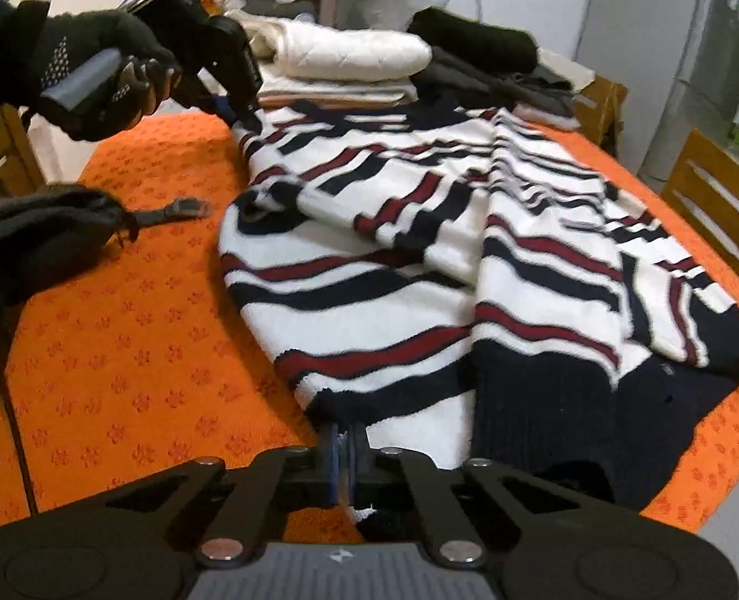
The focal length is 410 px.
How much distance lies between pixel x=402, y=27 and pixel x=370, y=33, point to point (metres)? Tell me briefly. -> The straight-line distance between pixel x=402, y=27 and pixel x=370, y=33 is 0.378 meters.
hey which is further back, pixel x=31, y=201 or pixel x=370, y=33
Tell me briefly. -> Comparing pixel x=31, y=201 with pixel x=370, y=33, the object at greater depth is pixel x=370, y=33.
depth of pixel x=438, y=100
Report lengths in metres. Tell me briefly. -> The range from the camera to pixel x=438, y=100 is 0.508 meters.
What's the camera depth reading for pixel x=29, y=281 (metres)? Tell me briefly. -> Pixel x=29, y=281 has a depth from the camera of 0.210 meters.
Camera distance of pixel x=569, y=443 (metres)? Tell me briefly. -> The camera sees pixel x=569, y=443 at a depth of 0.170 meters.
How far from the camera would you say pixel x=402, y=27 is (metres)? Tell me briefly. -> From the lens, pixel x=402, y=27 is about 0.805 meters away.
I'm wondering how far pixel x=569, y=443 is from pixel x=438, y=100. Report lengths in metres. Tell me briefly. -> The real-world distance between pixel x=438, y=100 and pixel x=569, y=443 is approximately 0.480 meters.
